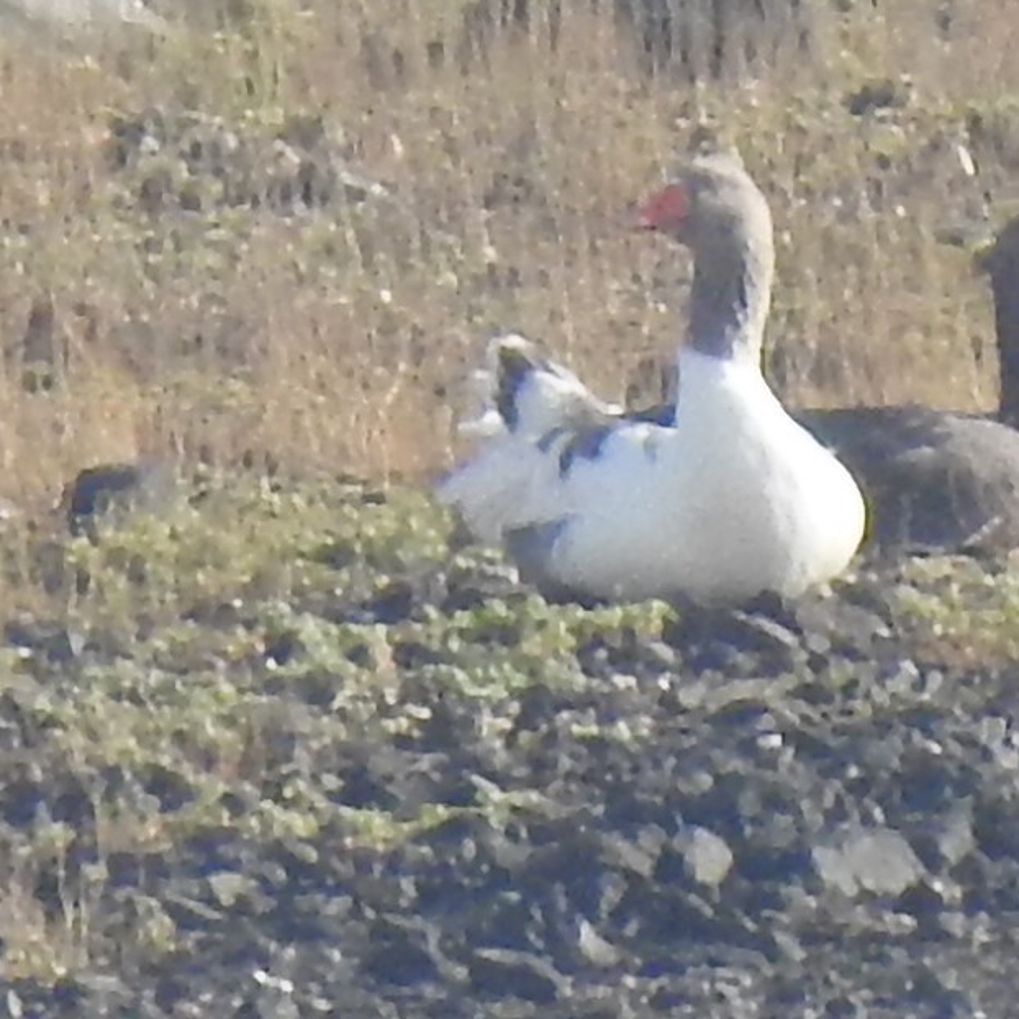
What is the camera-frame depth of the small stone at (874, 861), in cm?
680.9
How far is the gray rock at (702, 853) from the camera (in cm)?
680.1
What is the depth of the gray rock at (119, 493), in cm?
924.2
